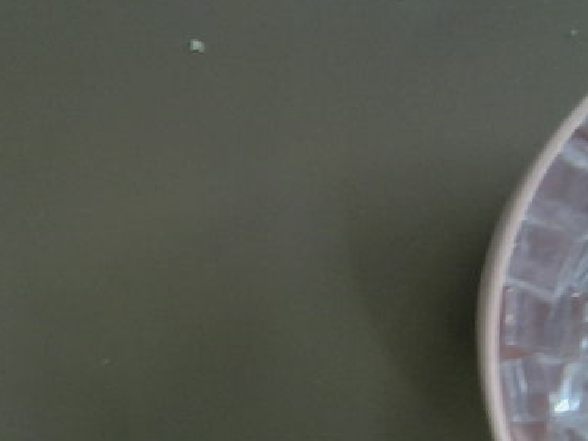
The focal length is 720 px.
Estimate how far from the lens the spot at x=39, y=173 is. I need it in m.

approx. 0.295 metres

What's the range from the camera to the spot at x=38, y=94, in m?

approx. 0.294 metres

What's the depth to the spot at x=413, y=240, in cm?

approx. 29.6 centimetres

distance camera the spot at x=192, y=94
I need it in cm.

approx. 29.5 centimetres

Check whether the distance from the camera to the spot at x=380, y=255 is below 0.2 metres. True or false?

false

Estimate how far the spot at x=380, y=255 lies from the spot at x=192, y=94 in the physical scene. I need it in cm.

approx. 10.0 centimetres

